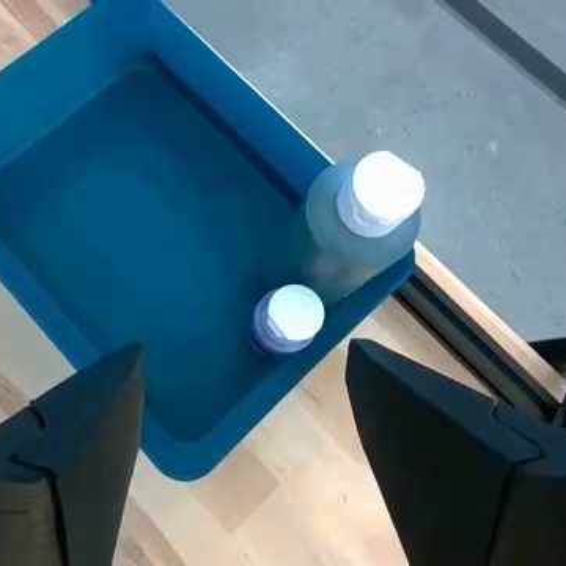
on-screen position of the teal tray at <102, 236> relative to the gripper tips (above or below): above
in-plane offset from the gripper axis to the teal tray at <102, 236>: left by 8.4 cm and down by 4.1 cm
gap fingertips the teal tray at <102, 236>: 26.2 cm
